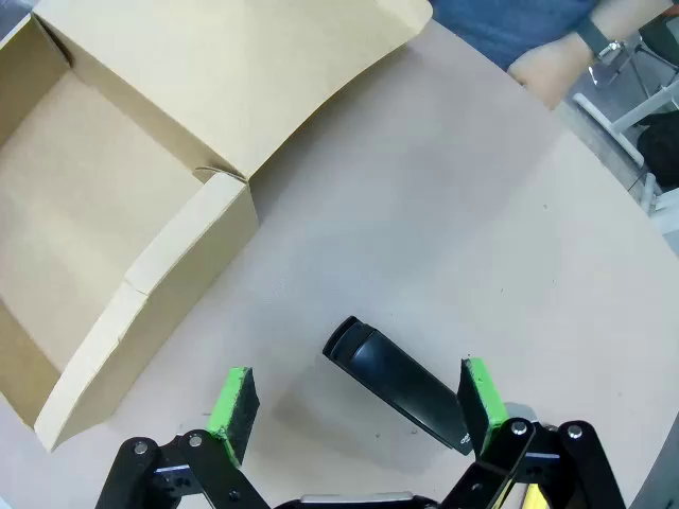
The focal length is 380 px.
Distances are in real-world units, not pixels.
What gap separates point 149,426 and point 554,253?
1.120 ft

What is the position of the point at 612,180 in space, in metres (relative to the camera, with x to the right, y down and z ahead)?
(0.274, -0.082, 0.311)

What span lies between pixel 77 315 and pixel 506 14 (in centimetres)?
50.8

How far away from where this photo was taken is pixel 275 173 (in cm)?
26.7

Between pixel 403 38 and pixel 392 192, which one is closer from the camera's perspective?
pixel 403 38

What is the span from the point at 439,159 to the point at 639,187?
61.82 inches

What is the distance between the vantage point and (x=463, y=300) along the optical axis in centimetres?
27.0

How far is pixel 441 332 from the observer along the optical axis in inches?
10.41

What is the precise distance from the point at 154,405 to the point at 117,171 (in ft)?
0.572

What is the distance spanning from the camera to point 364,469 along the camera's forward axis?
24.3 cm

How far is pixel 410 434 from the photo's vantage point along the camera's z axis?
0.250 meters

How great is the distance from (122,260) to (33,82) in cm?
18.5

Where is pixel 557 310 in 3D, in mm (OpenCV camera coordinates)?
(180, 39, 280)

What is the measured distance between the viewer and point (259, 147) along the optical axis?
18.2 centimetres

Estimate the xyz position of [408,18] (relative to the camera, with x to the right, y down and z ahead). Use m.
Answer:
(0.050, -0.174, 0.233)

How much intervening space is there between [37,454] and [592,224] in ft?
1.700

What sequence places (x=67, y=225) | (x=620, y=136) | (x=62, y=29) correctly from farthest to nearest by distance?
(x=620, y=136), (x=67, y=225), (x=62, y=29)

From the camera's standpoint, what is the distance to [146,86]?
0.594ft

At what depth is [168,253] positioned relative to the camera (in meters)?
0.165

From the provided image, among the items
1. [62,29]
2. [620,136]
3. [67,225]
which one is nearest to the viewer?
[62,29]

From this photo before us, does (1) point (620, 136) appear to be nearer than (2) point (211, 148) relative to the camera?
No

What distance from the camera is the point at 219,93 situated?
7.33 inches
